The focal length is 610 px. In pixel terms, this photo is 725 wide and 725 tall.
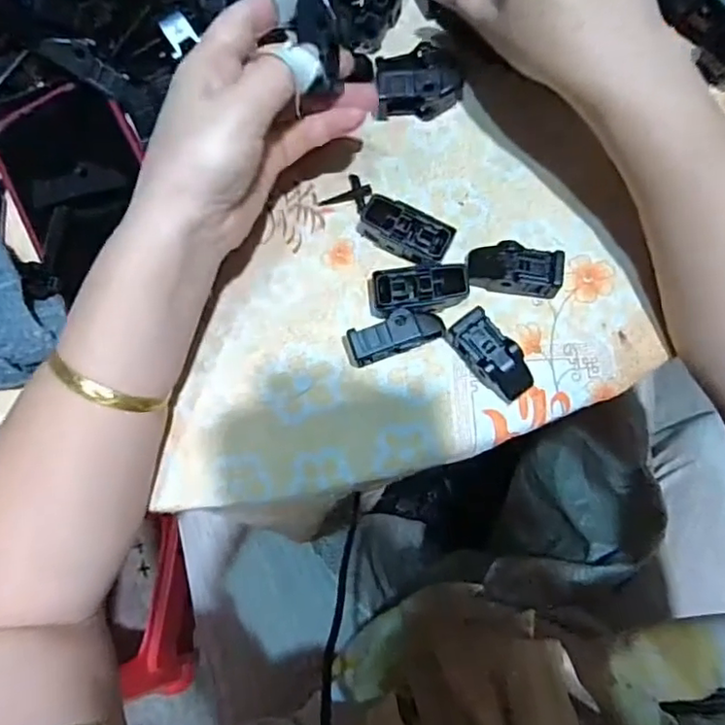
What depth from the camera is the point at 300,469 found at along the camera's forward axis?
1.047 feet

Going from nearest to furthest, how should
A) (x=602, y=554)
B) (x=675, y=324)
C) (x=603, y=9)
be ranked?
(x=603, y=9)
(x=675, y=324)
(x=602, y=554)

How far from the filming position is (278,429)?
1.063 ft

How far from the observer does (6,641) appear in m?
0.267

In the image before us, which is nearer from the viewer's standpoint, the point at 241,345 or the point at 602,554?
the point at 241,345

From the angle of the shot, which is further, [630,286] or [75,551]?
[630,286]

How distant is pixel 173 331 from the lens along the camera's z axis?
0.918 ft

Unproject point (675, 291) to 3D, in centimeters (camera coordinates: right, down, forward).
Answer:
(15.5, -3.5, 30.3)

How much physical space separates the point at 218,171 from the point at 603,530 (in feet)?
1.644

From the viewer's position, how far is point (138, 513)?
1.006ft

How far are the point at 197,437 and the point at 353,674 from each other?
20.4cm

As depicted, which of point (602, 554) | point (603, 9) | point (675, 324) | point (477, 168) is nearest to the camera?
point (603, 9)

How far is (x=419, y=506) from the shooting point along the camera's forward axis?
93.6cm

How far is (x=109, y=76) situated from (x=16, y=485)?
22.8 cm

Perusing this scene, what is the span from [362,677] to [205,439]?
203mm

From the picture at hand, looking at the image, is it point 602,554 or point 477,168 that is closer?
point 477,168

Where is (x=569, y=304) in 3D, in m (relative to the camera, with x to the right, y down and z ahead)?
(0.112, -0.031, 0.330)

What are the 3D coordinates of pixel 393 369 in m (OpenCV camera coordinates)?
(0.016, 0.004, 0.329)

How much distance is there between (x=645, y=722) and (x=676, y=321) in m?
0.189

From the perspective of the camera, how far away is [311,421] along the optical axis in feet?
1.067

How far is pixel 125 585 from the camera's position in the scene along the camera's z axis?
108.8cm

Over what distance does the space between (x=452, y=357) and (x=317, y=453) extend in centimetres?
8.8

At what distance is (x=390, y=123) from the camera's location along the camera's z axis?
1.169 feet
